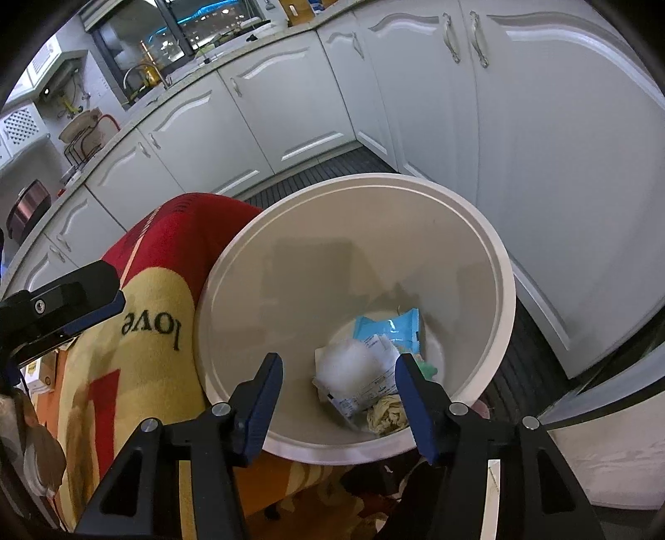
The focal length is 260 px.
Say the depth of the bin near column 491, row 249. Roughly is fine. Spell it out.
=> sixteen centimetres
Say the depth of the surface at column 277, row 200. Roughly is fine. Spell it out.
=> one hundred fifteen centimetres
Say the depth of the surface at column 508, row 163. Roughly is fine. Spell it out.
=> thirty-four centimetres
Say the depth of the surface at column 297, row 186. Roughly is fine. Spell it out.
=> one hundred seventeen centimetres
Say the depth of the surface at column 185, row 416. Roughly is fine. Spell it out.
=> twelve centimetres
